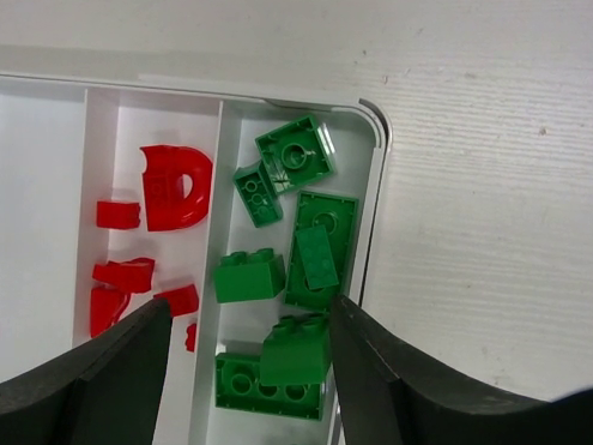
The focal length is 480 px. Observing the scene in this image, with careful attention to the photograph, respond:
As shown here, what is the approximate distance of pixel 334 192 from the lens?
0.26 m

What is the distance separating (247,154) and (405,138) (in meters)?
0.09

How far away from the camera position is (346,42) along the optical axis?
26.7 centimetres

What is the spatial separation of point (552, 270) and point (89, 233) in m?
0.26

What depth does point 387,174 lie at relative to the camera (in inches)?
10.48

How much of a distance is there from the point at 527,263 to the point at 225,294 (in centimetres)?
16.1

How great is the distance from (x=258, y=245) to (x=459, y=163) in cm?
11.9

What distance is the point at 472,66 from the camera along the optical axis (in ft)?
0.84

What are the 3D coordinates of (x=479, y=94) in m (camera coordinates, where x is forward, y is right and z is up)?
(0.257, 0.096, 0.067)

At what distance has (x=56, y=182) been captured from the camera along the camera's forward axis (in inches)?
11.77

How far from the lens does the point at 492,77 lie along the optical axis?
255 mm

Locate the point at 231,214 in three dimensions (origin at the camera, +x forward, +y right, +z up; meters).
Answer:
(0.275, -0.038, 0.005)

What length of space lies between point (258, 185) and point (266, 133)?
0.096 ft

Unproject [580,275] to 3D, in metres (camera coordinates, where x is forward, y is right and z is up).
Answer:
(0.253, 0.148, -0.028)

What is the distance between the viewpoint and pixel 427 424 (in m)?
0.06

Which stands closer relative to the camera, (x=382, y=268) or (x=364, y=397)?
(x=364, y=397)

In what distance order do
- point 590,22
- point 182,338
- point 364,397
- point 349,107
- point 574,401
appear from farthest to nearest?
point 182,338 > point 590,22 > point 349,107 > point 364,397 > point 574,401

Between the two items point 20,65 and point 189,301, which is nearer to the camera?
point 189,301

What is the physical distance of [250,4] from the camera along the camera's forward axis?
275 millimetres

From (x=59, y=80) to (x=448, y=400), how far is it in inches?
10.22

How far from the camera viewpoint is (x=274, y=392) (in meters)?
0.27

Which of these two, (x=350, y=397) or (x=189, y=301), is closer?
(x=350, y=397)

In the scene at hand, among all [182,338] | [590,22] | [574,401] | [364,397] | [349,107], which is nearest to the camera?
[574,401]
